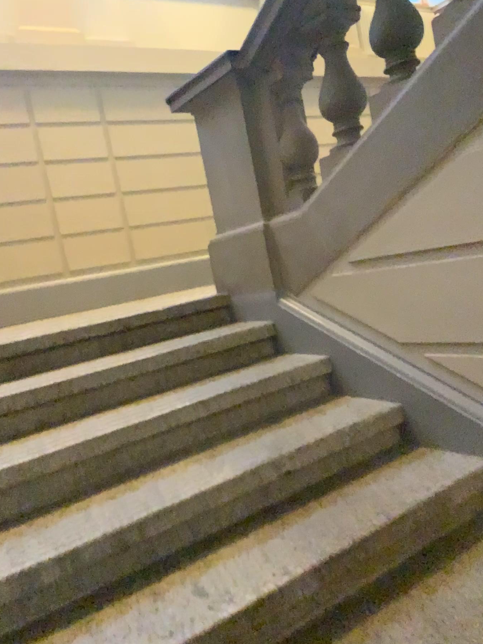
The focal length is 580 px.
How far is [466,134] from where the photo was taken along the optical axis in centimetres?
166

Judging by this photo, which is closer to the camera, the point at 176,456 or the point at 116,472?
the point at 116,472

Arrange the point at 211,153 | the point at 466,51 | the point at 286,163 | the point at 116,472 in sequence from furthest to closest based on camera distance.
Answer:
the point at 211,153 → the point at 286,163 → the point at 116,472 → the point at 466,51

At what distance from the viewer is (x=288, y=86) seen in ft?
7.75

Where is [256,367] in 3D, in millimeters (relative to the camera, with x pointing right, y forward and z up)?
(60, 2295, -183)

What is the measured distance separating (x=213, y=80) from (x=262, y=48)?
29cm

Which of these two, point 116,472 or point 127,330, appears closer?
point 116,472

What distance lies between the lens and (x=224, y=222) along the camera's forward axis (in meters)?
2.76

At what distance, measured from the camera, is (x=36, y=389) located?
6.61ft

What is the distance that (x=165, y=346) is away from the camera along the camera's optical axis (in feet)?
7.82

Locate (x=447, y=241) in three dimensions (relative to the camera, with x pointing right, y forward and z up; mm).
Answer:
(638, 1790, 249)

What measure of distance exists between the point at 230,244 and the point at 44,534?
1.62 meters

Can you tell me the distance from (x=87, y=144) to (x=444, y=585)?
14.5 feet

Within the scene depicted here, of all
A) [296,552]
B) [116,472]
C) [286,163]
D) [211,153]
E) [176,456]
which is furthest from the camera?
[211,153]

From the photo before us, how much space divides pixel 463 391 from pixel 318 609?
2.74ft

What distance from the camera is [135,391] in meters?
2.19

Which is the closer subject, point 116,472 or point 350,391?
point 116,472

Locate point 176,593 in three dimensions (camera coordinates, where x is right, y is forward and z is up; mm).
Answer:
(-153, 1349, -637)

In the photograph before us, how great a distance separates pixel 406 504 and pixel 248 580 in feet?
1.66

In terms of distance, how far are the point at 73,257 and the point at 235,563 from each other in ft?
12.7

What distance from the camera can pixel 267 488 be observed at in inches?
68.1

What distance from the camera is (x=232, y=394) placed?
6.69 ft

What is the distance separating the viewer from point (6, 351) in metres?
2.29
